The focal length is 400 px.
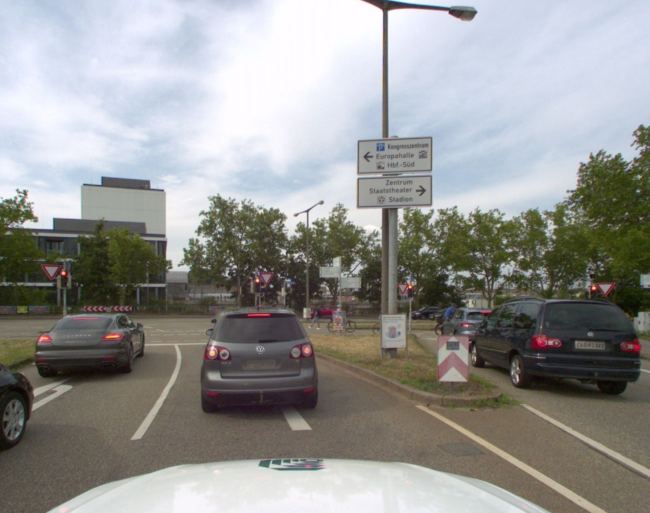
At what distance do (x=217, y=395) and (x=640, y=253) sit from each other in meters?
39.5

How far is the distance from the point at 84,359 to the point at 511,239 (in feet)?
187

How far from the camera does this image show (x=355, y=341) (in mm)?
15629

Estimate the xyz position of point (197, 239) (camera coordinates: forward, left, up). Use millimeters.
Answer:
(43209, 14366, 1794)

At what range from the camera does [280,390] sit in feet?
17.1

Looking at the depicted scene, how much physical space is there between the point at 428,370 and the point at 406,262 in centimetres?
4708

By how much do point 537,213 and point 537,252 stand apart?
7.37 metres

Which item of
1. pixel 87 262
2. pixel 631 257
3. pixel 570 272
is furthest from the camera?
pixel 570 272

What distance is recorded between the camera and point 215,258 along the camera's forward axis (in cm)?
4259

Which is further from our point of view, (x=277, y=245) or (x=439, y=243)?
(x=439, y=243)

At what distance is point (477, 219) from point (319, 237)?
22.4m

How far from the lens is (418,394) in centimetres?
643

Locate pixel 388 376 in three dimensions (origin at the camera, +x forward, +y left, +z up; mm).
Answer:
(7626, -1207, -2314)

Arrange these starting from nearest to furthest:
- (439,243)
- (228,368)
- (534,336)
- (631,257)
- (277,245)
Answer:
1. (228,368)
2. (534,336)
3. (631,257)
4. (277,245)
5. (439,243)

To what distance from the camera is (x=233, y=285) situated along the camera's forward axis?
44011mm

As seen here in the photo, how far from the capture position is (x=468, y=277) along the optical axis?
6077 cm

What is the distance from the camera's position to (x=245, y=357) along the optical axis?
5278 millimetres

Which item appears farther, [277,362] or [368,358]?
[368,358]

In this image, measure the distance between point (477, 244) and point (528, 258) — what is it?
14.5m

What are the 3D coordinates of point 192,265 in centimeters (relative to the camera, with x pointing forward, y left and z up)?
(4323, 1502, -99)

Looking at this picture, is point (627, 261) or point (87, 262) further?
point (87, 262)

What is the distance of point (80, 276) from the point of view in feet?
120

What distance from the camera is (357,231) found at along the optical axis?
48.7m
